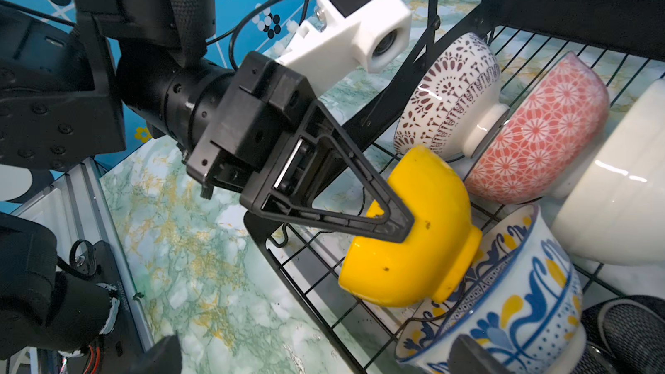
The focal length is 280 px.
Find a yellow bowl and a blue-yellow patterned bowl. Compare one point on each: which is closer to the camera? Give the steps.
Yellow bowl: at (392, 275), depth ≈ 15.3 cm
Blue-yellow patterned bowl: at (514, 304), depth ≈ 12.2 cm
Compare the depths: 12.2 < 15.3
Answer: blue-yellow patterned bowl
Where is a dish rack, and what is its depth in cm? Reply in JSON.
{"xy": [536, 20], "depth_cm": 33.0}
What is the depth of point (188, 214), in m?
0.365
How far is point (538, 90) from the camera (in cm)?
17.8
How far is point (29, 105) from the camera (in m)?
0.143
